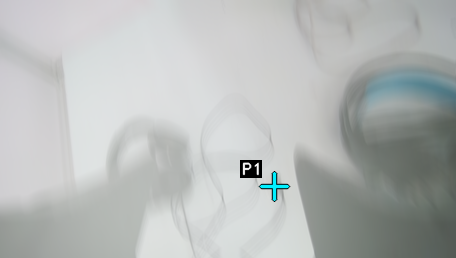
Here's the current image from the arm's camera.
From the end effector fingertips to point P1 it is 23.2cm.
